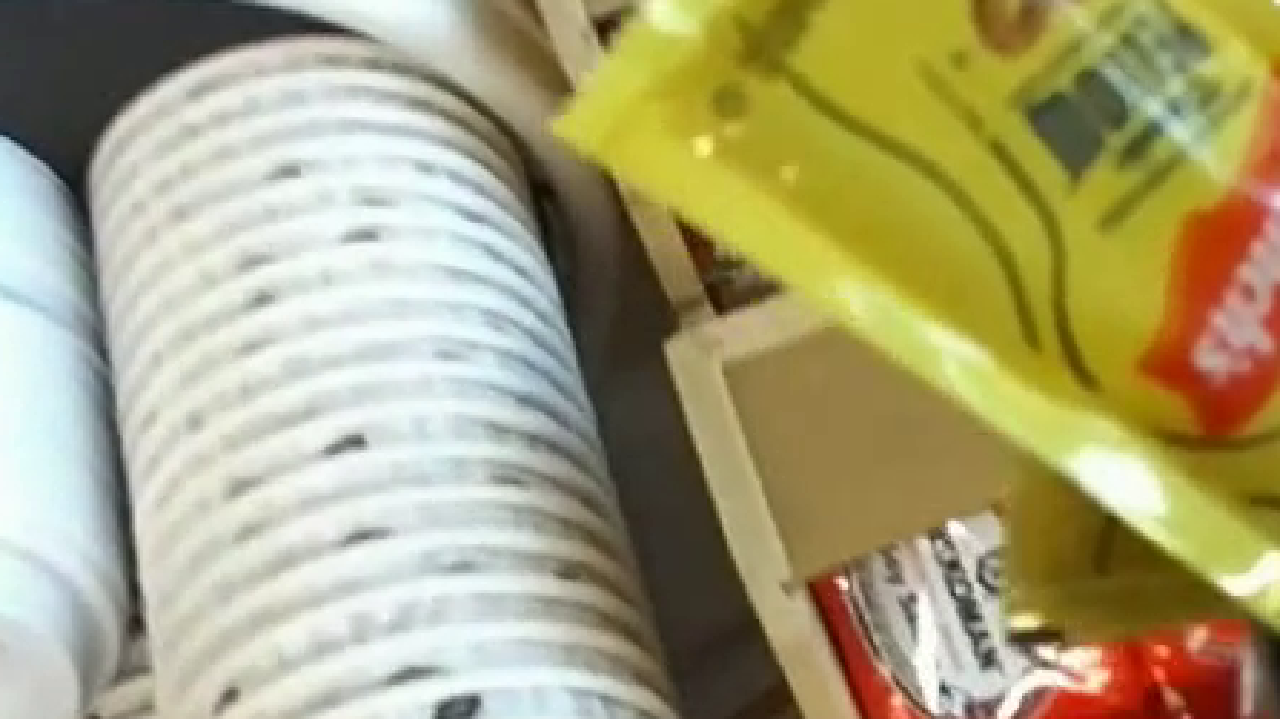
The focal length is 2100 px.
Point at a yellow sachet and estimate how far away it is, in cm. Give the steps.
Pixel: (949, 84)
Endpoints: (983, 419), (1269, 4)
Size in pixels = √((1269 - 983)² + (419 - 4)²) = 504 px
Physical size ≈ 3.0 cm
Distance from the camera = focal length × physical size / size in pixels = 2100 × 3.0 / 504 = 12.5 cm
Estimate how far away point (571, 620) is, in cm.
36.0
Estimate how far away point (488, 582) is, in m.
0.355
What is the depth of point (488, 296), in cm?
39.9
